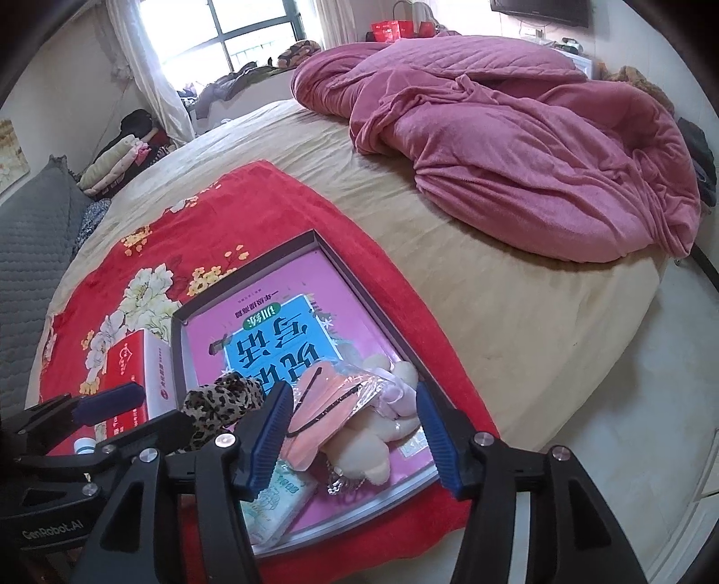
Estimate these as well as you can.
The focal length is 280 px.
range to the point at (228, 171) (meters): 0.66
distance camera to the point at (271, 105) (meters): 1.22
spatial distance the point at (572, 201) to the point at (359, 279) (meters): 0.29
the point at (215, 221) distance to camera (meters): 0.48
